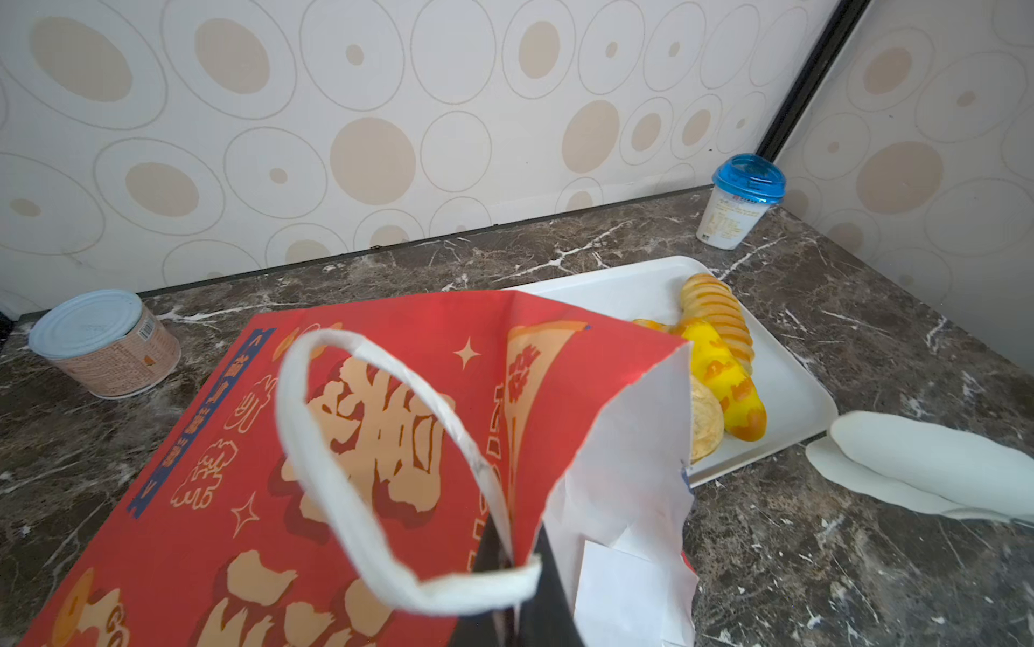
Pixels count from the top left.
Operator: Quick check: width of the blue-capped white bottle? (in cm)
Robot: I'd estimate 9.0 cm.
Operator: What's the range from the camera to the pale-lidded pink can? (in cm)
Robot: Maybe 31.0 cm.
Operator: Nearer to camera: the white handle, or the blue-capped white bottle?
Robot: The white handle is nearer the lens.
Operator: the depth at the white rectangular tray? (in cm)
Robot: Its depth is about 49.3 cm.
